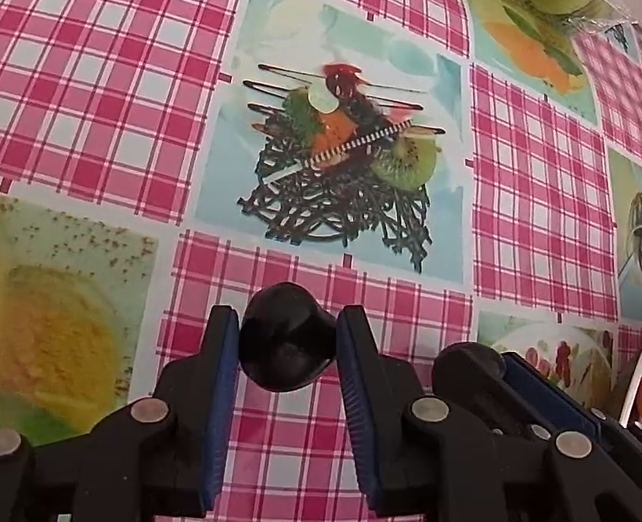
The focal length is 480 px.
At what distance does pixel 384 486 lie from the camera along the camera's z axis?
70 millimetres

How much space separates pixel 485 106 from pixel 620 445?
0.576ft

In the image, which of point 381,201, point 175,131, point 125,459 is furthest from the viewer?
point 381,201

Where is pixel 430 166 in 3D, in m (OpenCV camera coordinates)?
(0.049, -0.041, 0.206)

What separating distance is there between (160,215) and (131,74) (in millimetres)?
56

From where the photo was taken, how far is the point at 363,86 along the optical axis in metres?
0.200

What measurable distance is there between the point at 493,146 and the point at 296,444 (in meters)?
0.168

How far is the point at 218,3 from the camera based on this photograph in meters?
0.178

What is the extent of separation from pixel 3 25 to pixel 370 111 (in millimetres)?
157

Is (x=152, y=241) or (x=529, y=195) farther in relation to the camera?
(x=529, y=195)

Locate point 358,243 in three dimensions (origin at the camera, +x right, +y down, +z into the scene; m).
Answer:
(0.014, -0.007, 0.183)

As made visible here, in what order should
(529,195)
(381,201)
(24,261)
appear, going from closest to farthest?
(24,261) → (381,201) → (529,195)

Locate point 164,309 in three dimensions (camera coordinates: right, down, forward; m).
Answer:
(-0.050, 0.016, 0.148)

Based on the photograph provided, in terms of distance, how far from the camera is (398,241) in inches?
7.53

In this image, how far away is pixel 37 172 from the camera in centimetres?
13.7

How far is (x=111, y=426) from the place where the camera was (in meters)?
0.076

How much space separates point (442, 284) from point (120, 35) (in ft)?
0.534

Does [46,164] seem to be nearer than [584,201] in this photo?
Yes

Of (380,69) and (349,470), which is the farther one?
(380,69)

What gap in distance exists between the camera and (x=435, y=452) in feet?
0.248

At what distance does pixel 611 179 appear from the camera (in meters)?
0.274

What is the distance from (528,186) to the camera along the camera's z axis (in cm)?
23.2

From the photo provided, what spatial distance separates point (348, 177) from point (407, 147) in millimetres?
35
